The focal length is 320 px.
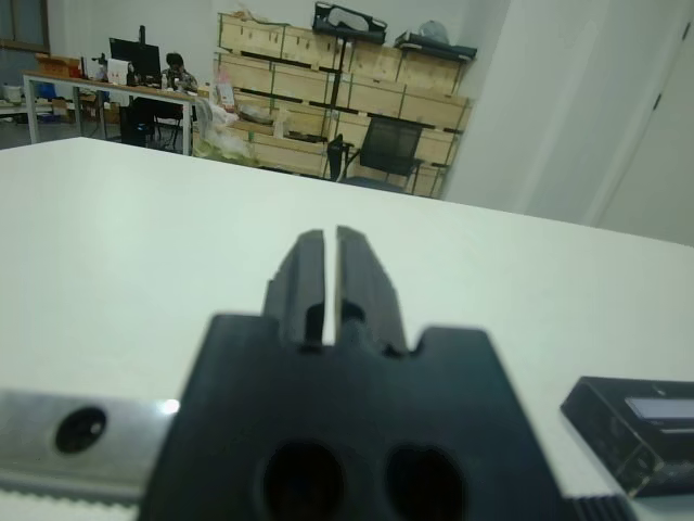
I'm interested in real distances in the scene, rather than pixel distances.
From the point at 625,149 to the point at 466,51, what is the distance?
147.1 centimetres

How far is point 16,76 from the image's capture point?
3.552 metres

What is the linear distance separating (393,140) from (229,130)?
127.7cm

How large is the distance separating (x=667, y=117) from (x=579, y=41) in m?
0.853

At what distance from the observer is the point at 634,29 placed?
2116mm

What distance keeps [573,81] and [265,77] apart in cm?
240.0

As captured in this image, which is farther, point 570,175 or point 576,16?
point 570,175

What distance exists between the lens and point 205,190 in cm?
45.8

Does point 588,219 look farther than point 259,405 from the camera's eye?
Yes

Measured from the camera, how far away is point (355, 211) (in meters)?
0.500

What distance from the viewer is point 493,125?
2.487 meters

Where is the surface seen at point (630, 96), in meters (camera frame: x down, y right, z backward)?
(-1.231, 2.252, -2.302)

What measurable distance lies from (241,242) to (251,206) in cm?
12.4

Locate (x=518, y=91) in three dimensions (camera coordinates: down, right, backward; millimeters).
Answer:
(-1265, 1423, -2370)

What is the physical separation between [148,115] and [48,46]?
64.46 inches

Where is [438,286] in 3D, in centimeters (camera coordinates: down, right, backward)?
(2.4, 10.8, -31.1)

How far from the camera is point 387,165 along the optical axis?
2.595m

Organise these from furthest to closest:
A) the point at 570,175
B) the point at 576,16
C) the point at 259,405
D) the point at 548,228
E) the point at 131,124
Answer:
1. the point at 131,124
2. the point at 570,175
3. the point at 576,16
4. the point at 548,228
5. the point at 259,405

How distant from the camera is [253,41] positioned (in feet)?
8.715

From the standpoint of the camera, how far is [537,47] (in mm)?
2235

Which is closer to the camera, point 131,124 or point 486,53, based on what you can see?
point 486,53

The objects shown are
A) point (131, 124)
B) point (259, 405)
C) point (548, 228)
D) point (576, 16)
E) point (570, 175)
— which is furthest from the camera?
point (131, 124)

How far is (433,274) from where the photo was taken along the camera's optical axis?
0.333 metres
